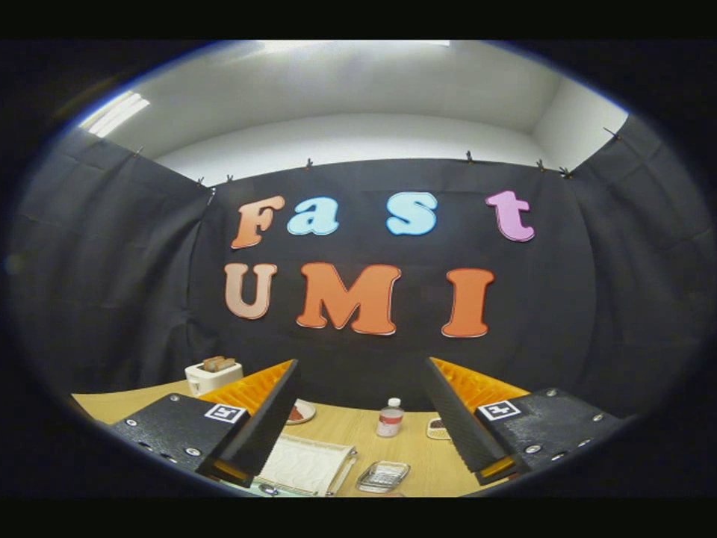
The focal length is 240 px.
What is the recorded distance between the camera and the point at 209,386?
54.0 cm

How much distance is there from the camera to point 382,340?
28.03 inches

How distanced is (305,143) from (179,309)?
1.240 meters

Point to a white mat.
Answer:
[308,465]

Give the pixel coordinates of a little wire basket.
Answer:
(382, 474)

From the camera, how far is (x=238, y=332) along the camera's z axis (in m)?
0.845

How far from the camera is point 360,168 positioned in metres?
0.860

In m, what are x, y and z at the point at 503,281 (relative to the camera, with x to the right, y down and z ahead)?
(0.446, 0.039, 0.663)

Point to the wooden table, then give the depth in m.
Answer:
(408, 456), 0.472 m

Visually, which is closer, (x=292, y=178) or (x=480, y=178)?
(x=480, y=178)

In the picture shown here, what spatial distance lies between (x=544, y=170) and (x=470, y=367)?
2.830 feet

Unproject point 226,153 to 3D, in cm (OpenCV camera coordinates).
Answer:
(-92.4, -95.0, 136.9)

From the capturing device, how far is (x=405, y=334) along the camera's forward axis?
2.296 ft

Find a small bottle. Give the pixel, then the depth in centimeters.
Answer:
(390, 417), 56.5 centimeters

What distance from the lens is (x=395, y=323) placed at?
2.339 feet

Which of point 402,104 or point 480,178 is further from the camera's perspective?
point 402,104

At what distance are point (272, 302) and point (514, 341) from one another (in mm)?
828

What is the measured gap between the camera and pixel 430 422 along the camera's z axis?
2.004 feet

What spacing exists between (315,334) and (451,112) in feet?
5.234

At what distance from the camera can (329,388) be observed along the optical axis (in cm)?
72.6

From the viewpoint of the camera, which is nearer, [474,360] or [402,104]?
[474,360]
